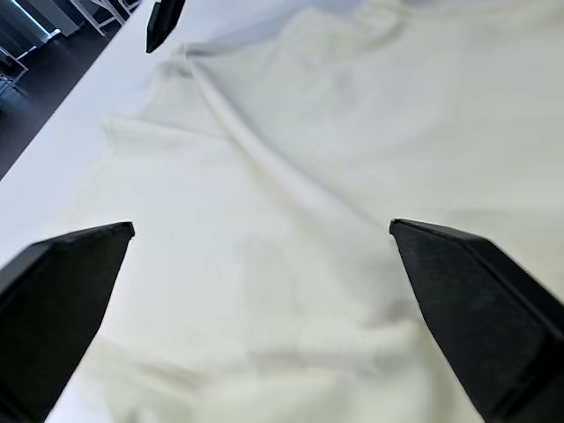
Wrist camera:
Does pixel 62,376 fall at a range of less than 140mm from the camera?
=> Yep
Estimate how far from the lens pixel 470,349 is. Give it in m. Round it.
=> 0.06m
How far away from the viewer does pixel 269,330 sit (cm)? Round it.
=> 13cm
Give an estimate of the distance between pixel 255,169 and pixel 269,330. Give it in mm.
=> 115mm
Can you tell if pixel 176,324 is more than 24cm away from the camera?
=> Nope
